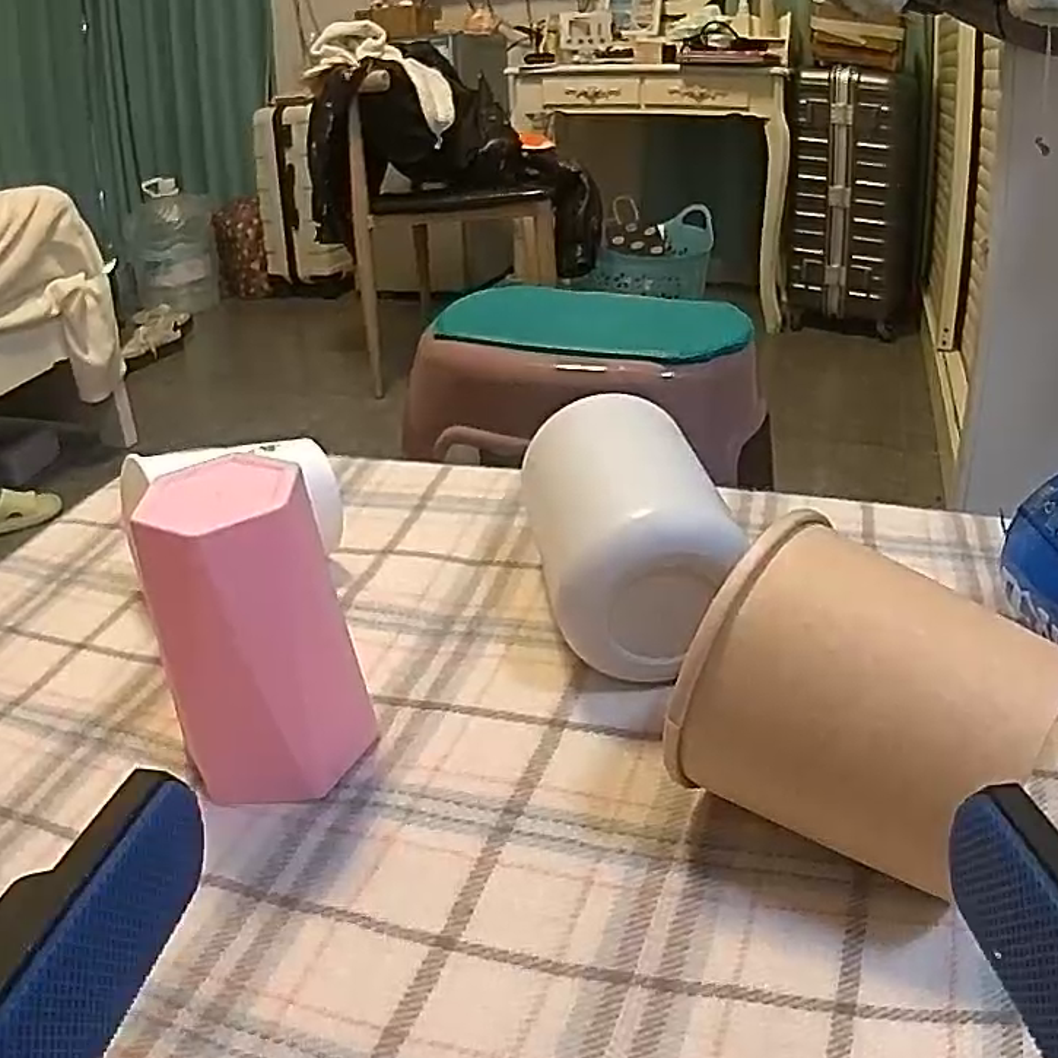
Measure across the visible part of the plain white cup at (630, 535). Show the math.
Real span ~ 6.7 cm
Edge pixels: (544, 591), (713, 484)
Span in the image = sqrt((713 - 544)**2 + (591 - 484)**2) = 200 px
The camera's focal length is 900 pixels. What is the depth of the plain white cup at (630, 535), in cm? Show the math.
Distance from the camera = focal length * real span / span in the image = 900 * 6.7 / 200 = 30.1 cm
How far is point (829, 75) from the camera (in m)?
2.00
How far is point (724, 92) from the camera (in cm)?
210.2
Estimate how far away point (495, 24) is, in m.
2.55
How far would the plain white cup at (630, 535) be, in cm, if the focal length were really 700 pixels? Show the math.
Distance from the camera = focal length * real span / span in the image = 700 * 6.7 / 200 = 23.4 cm
